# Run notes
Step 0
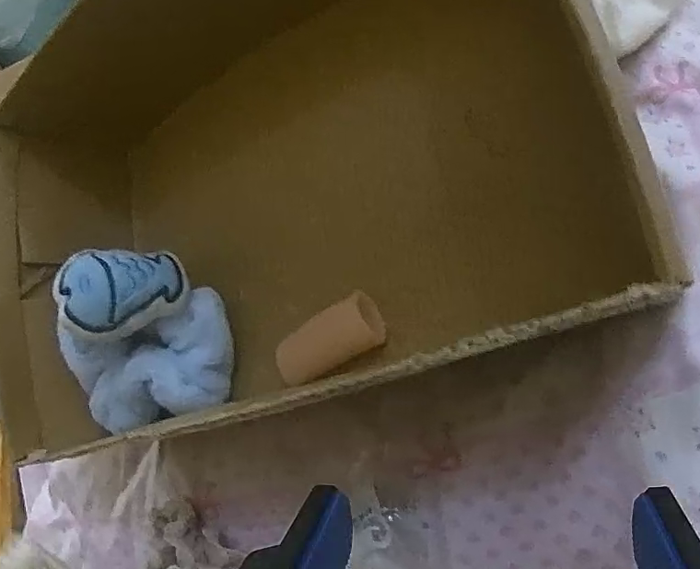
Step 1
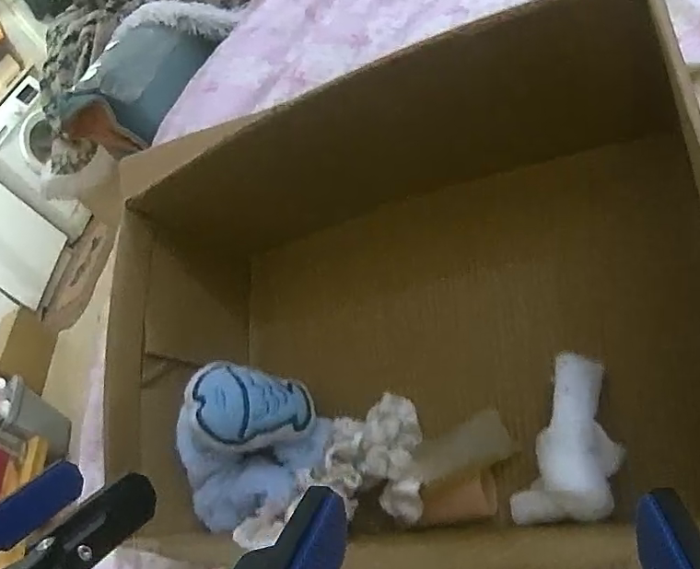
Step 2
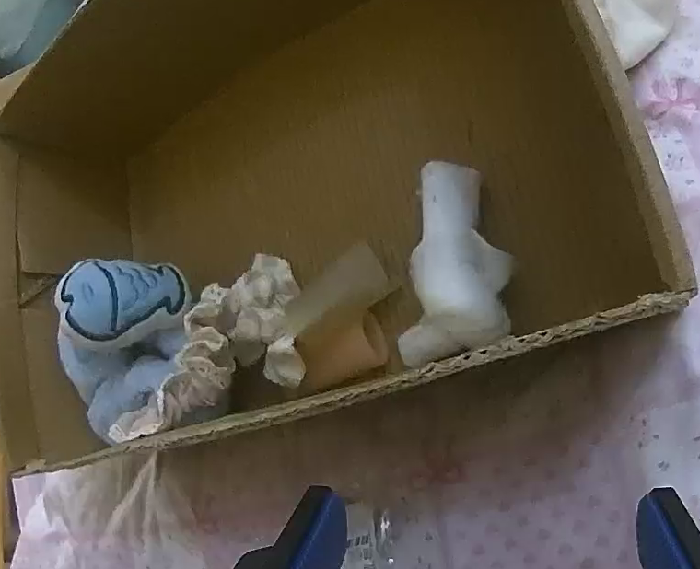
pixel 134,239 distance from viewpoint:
0.330 m
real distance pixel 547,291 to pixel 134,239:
0.248 m
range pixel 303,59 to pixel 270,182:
0.063 m
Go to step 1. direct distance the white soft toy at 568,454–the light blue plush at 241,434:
0.148 m
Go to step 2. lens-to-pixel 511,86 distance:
0.205 m
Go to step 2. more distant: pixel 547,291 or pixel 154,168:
pixel 154,168
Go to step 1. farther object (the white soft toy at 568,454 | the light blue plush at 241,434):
the light blue plush
